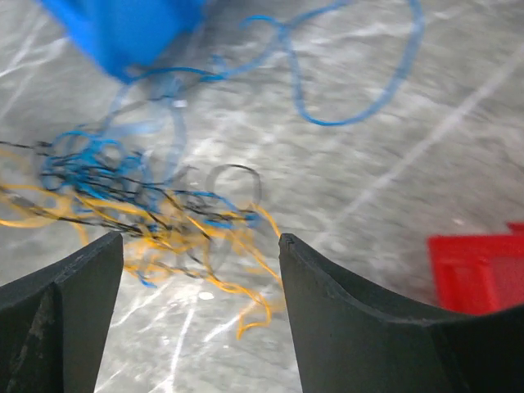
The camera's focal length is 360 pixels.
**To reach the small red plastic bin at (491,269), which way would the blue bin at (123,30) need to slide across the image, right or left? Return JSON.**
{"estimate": "right"}

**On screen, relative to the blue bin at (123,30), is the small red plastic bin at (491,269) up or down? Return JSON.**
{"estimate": "down"}

